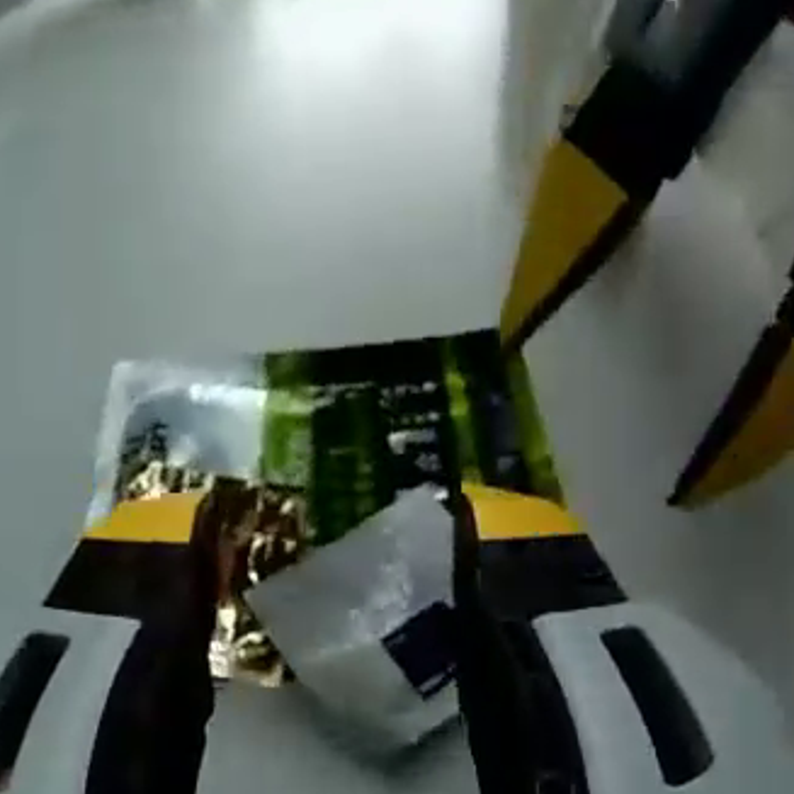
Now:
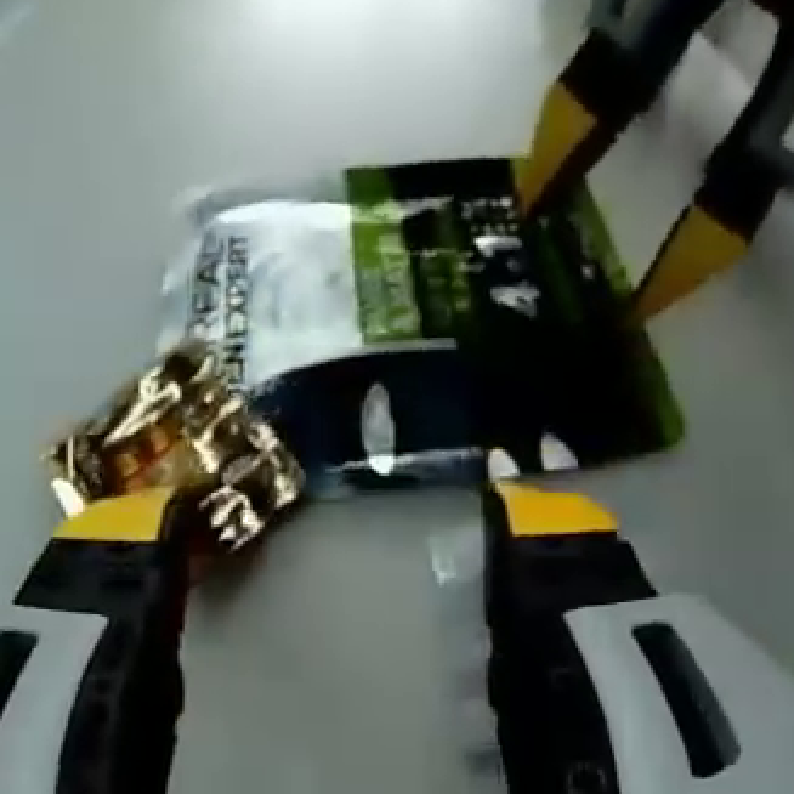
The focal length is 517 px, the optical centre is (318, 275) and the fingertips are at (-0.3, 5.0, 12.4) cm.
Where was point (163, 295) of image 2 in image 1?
[96, 469]
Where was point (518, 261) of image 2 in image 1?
[429, 457]
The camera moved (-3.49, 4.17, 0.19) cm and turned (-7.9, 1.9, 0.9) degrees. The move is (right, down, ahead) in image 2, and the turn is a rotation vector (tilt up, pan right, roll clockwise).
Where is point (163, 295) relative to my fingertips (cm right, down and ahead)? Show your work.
Same point in image 1: (96, 469)
Lens distortion: too large to triangulate
Depth by eye ≈ 17.1 cm
Right of the camera ≈ -5.3 cm
Down from the camera ≈ 0.7 cm
Offset = (right, down, depth) - fingertips = (-5.3, 0.7, 17.1) - (-0.3, 5.0, 12.4) = (-5.0, -4.3, 4.7) cm
Between the fingers? no
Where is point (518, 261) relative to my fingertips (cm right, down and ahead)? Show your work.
Same point in image 1: (429, 457)
Lens distortion: too large to triangulate
Depth by eye ≈ 16.1 cm
Right of the camera ≈ 6.6 cm
Down from the camera ≈ -0.5 cm
Offset = (right, down, depth) - fingertips = (6.6, -0.5, 16.1) - (-0.3, 5.0, 12.4) = (6.9, -5.5, 3.7) cm
Between the fingers? no
